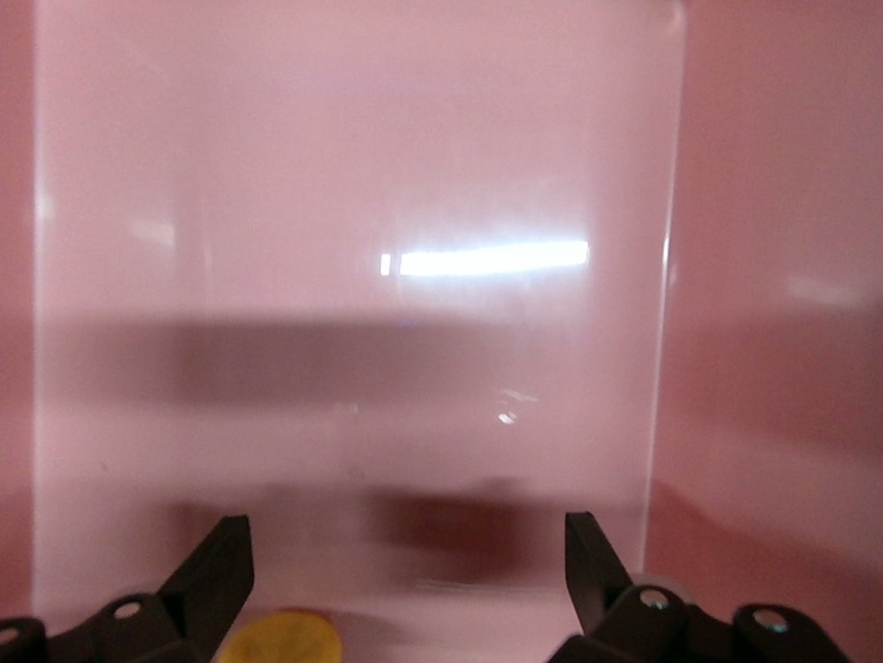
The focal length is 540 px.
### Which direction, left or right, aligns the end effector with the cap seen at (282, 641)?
Left

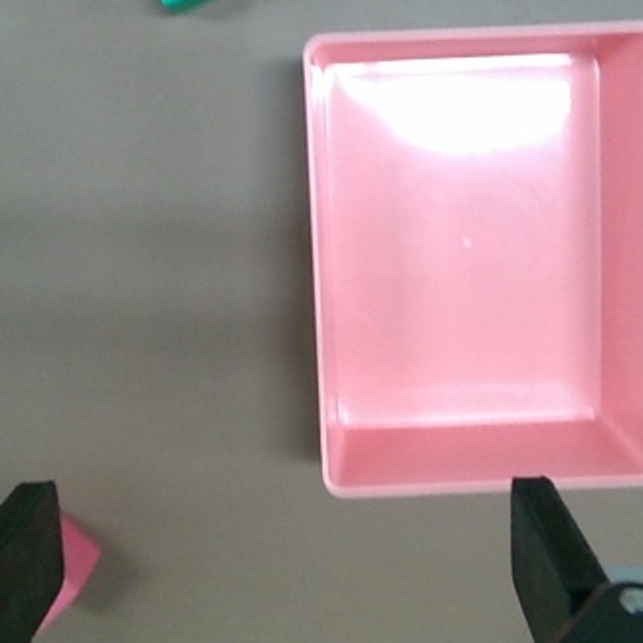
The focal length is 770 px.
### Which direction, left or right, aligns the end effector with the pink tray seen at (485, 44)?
Right

